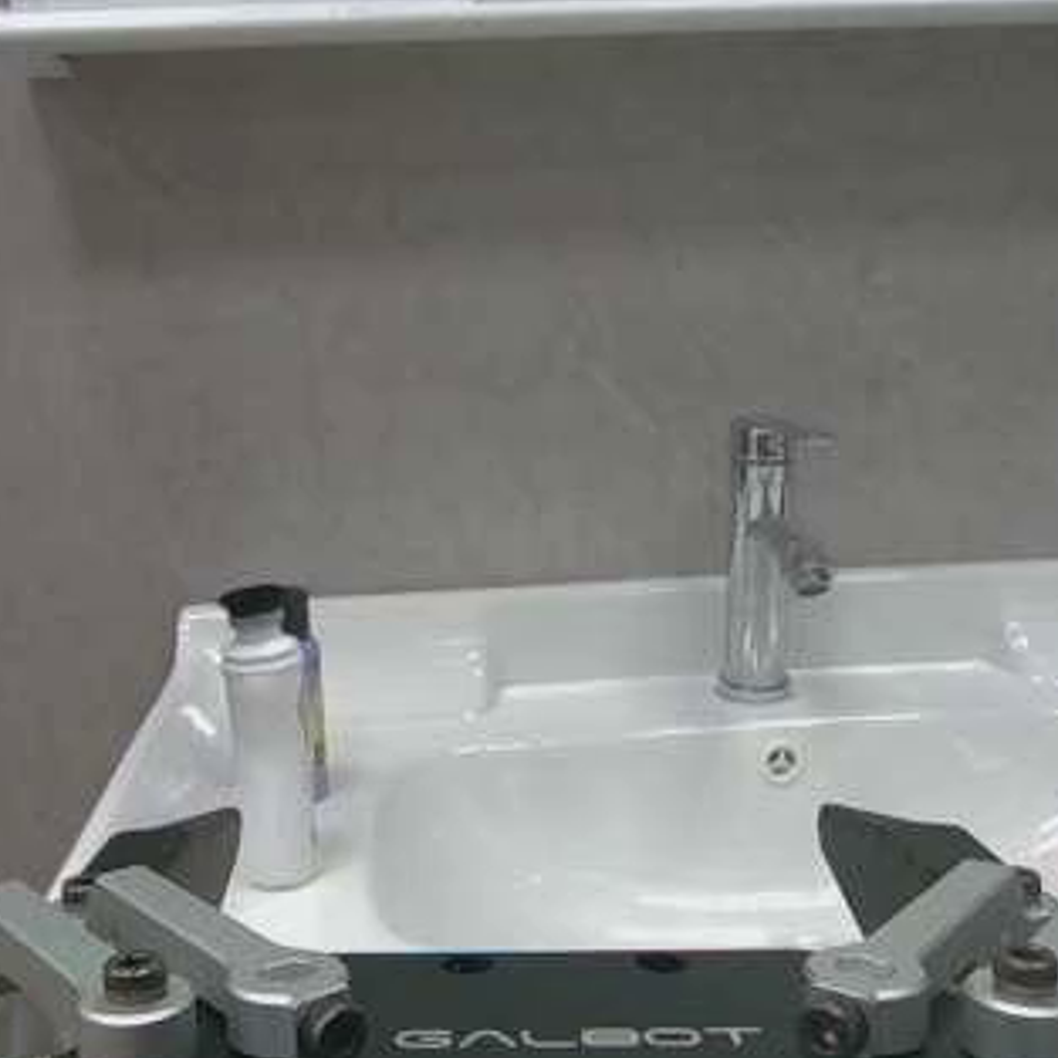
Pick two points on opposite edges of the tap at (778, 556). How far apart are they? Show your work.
True size: about 19.0 cm
Endpoints: (770, 699), (786, 419)
Apparent size = sqrt((786 - 770)^2 + (699 - 419)^2) = 280 px
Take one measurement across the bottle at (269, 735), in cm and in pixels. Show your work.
True size: about 14.3 cm
Endpoints: (260, 589), (279, 886)
Apparent size = sqrt((279 - 260)^2 + (886 - 589)^2) = 298 px
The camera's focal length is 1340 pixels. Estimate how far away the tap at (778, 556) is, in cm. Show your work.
Distance from the camera = focal length * true size / apparent size = 1340 * 19.0 / 280 = 90.9 cm
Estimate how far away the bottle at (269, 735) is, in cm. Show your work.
Distance from the camera = focal length * true size / apparent size = 1340 * 14.3 / 298 = 64.3 cm
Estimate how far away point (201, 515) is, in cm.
92.8
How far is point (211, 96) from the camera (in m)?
0.875
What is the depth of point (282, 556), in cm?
93.8
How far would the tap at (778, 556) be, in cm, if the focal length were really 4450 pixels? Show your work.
Distance from the camera = focal length * true size / apparent size = 4450 * 19.0 / 280 = 302.0 cm
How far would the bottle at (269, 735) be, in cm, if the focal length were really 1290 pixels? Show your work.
Distance from the camera = focal length * true size / apparent size = 1290 * 14.3 / 298 = 61.9 cm
